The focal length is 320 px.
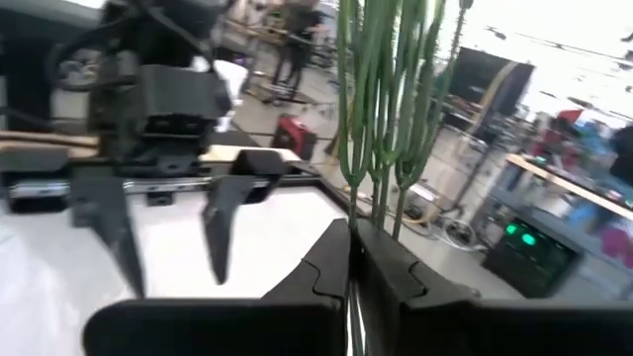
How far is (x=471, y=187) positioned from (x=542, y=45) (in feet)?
5.49

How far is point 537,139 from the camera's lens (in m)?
3.00

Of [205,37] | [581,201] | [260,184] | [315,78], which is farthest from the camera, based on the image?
[315,78]

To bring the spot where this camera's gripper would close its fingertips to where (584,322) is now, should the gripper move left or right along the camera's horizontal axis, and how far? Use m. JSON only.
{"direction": "right", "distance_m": 0.018}

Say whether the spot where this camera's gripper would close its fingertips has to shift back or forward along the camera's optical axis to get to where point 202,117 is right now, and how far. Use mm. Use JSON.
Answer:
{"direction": "forward", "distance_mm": 102}

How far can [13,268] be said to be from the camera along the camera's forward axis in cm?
28.9

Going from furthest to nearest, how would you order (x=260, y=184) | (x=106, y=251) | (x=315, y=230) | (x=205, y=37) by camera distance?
(x=315, y=230), (x=106, y=251), (x=260, y=184), (x=205, y=37)

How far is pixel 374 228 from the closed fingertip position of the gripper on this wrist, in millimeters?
16

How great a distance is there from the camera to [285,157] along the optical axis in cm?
73.4

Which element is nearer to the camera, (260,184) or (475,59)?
(260,184)

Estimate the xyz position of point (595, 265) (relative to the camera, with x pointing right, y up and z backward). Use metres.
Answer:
(2.168, -0.679, -2.491)

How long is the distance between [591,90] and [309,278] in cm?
406.1

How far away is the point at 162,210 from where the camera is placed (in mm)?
437

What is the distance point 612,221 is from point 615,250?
0.23m

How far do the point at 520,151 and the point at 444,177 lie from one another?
2.442 feet

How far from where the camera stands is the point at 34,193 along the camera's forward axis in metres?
0.20

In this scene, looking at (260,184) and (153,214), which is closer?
(260,184)

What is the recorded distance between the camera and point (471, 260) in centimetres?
269.3

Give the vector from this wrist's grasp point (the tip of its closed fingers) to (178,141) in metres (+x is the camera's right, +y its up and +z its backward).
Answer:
(-0.114, 0.046, -0.122)

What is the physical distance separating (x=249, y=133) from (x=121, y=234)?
318.5 centimetres

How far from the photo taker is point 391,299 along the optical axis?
0.06 meters

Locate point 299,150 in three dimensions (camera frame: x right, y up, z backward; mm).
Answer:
(-191, 250, -2790)

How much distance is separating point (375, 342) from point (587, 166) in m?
3.43

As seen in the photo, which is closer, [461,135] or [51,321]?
[51,321]

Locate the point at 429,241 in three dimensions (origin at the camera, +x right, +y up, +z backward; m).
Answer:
(0.926, -0.532, -2.716)

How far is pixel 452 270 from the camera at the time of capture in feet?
7.98

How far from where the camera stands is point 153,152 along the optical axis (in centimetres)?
22.5
